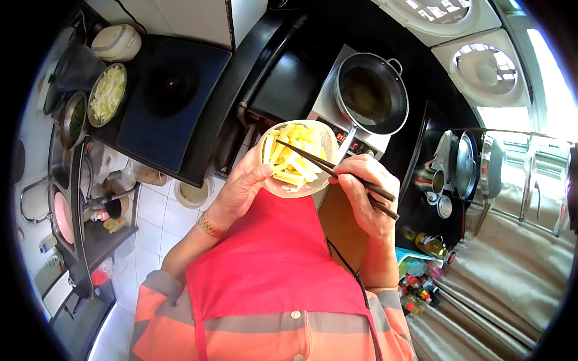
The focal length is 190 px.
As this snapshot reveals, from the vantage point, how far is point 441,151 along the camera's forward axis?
2.301 ft

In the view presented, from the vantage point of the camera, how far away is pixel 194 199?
1.237 m

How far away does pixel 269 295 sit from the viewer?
0.622 feet

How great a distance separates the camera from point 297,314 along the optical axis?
17.4cm

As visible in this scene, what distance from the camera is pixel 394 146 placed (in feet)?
2.930

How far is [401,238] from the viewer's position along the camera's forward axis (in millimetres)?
869

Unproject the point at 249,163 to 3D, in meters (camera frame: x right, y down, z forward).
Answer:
(-0.093, -0.044, 0.335)

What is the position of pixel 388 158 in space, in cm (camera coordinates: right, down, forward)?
(48.1, -15.2, 91.0)

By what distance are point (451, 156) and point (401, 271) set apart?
616mm

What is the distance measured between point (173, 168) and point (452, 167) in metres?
1.184

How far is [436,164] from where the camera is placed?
728 mm

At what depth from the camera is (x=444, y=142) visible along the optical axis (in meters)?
0.680

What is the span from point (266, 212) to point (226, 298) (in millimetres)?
252

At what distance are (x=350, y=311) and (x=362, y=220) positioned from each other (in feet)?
0.409

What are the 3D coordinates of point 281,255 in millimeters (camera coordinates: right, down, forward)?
(-28, 113, 287)

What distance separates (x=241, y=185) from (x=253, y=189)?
75mm

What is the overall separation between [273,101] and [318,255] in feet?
5.412

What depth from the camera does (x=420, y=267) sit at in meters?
0.689
